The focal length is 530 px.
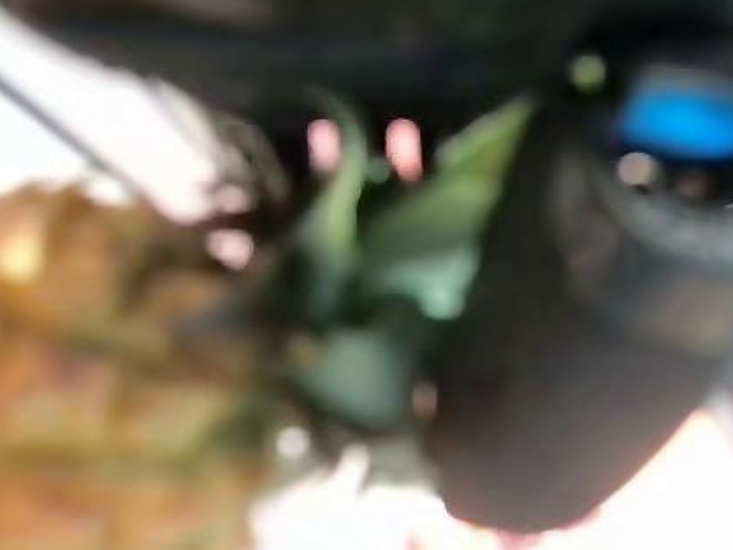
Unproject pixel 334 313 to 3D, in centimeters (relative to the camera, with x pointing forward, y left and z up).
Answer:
(9.1, 0.5, -0.7)

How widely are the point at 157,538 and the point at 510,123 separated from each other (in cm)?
8.7

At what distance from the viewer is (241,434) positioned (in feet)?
0.32

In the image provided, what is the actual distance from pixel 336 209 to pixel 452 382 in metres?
0.03

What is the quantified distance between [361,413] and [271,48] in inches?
2.42

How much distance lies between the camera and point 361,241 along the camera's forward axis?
89 millimetres

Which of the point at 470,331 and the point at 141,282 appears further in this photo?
the point at 141,282

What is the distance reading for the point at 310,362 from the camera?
0.09m

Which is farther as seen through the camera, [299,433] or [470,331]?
[299,433]

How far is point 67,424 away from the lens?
0.08 meters

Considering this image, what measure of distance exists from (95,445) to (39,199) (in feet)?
0.13

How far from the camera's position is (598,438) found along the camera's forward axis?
0.06m

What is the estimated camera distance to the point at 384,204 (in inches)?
3.46

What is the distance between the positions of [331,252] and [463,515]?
0.152 ft

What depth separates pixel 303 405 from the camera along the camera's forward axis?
9.9cm

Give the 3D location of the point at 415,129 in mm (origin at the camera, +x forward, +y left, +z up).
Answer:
(77, -7, 21)

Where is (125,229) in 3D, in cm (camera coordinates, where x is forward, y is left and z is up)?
(9.3, 4.0, 0.8)

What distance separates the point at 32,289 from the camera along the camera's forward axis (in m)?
0.09

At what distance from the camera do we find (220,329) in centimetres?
9.3

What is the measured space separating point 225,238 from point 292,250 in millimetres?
15

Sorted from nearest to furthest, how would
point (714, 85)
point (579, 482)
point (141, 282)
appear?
point (714, 85) < point (579, 482) < point (141, 282)

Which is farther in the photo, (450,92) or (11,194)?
(11,194)

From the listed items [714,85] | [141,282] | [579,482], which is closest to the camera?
[714,85]
